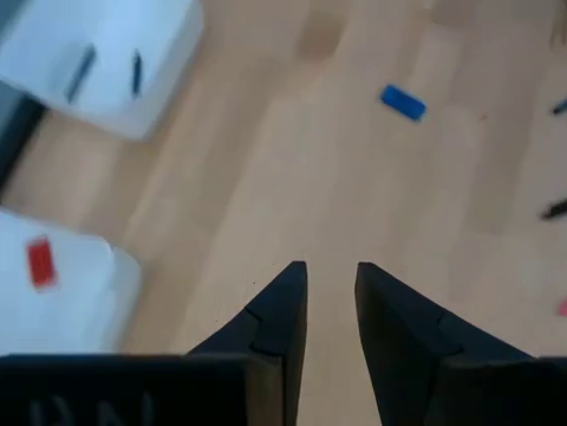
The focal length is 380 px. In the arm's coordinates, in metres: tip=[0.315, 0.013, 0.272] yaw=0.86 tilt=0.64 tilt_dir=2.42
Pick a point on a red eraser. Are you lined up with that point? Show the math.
Red eraser: at (40, 263)
Where the gripper would land, going straight down: (304, 318)
Gap right in the picture ≈ -0.268 m
Gap up in the picture ≈ 0.053 m
Picture right, in the arm's axes = (cos(yaw), sin(yaw)) = (cos(0.86), sin(0.86)) = (0.652, 0.758)
Picture up, in the arm's axes = (-sin(yaw), cos(yaw)) = (-0.758, 0.652)
Move = gap right * picture right + gap up * picture up = -0.268 * (0.652, 0.758) + 0.053 * (-0.758, 0.652) = (-0.215, -0.169) m
Target = tip + move = (0.315, 0.013) + (-0.215, -0.169) = (0.100, -0.156) m
Length of the move = sqrt((-0.215)^2 + (-0.169)^2) = 0.273 m
Lined up (within 0.02 m)? 0.273 >= 0.02, so no
